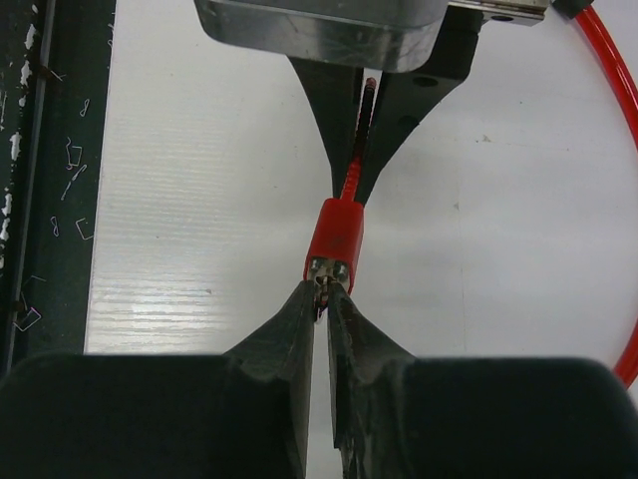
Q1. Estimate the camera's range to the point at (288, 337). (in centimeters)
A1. Depth: 9.1 cm.

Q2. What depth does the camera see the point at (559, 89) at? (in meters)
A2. It's about 0.320 m away.

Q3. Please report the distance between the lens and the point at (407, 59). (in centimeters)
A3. Maybe 6.5 cm.

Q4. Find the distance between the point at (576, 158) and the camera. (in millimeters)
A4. Depth: 313 mm.

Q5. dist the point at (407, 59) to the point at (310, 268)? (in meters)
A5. Around 0.091 m.

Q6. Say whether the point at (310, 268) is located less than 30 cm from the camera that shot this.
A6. yes

